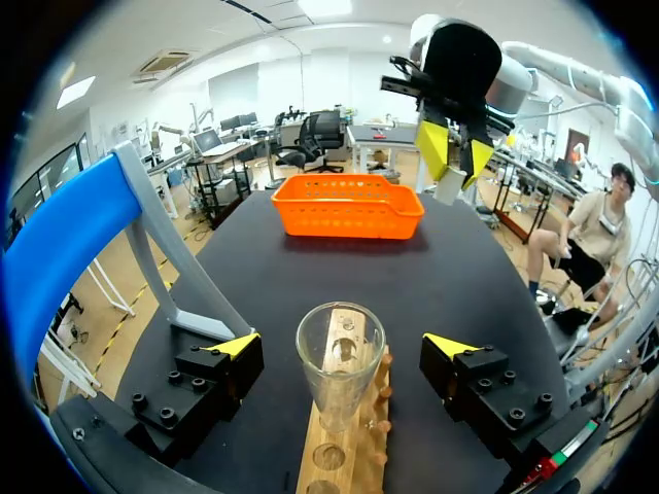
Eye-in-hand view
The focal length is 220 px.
- What's the camera depth reading for pixel (x=309, y=140)?
A) 112 cm B) 217 cm
- B
- in the picture how much farther away pixel (x=488, y=218) is than pixel (x=419, y=371)
A) 314 cm B) 162 cm
- B
- I'd like to know the distance between pixel (x=281, y=387) and pixel (x=281, y=259).
A) 41 cm B) 13 cm C) 23 cm D) 7 cm
- C
